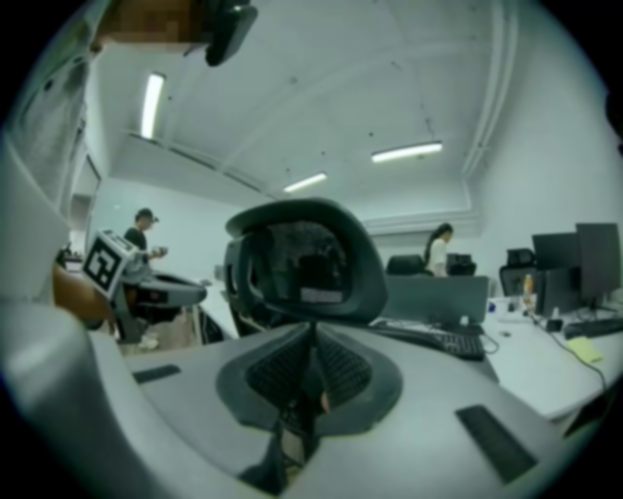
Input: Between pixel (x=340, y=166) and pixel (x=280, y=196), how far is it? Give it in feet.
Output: 7.6
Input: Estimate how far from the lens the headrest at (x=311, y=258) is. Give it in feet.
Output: 0.7
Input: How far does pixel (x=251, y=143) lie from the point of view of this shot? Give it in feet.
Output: 8.4
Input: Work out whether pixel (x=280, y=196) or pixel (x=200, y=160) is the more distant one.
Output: pixel (x=280, y=196)
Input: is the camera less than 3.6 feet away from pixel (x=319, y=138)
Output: no
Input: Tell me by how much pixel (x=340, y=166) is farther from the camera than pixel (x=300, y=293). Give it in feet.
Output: 10.3
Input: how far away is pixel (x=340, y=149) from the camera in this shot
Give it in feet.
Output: 9.2
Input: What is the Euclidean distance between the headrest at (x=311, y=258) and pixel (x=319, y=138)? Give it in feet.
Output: 10.7
